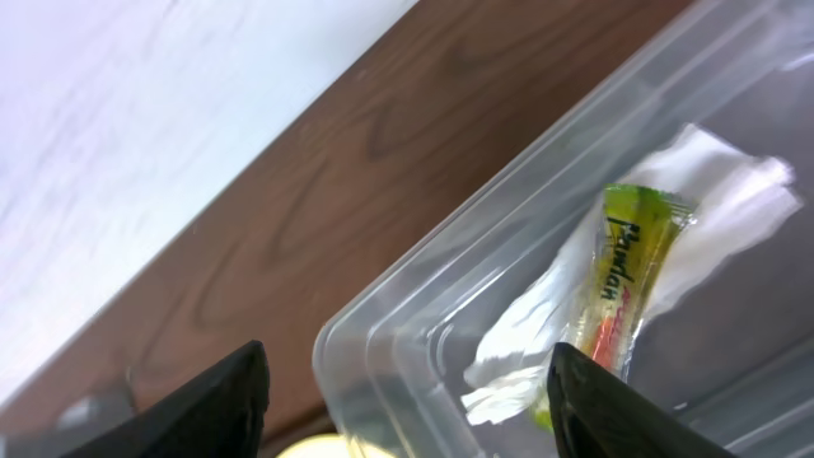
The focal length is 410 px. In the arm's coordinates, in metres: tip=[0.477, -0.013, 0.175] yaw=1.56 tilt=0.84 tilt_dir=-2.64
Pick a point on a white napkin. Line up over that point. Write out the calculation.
White napkin: pixel (735, 183)
Spot straight below the gripper: (548, 357)
Error right in the image ≈ 0.101 m
Error up in the image ≈ 0.084 m
Image right, in the arm's axes = (cos(yaw), sin(yaw)) = (cos(1.56), sin(1.56)) = (0.011, 1.000)
Image up, in the arm's axes = (-sin(yaw), cos(yaw)) = (-1.000, 0.011)
Move = error right × image right + error up × image up = 0.101 × (0.011, 1.000) + 0.084 × (-1.000, 0.011) = (-0.083, 0.102) m
Goal = tip + move = (0.477, -0.013) + (-0.083, 0.102) = (0.394, 0.089) m
Distance to move = √((-0.083)² + 0.102²) = 0.132 m
Lined up before the move (within 0.02 m)? 0.132 ≥ 0.02, so no
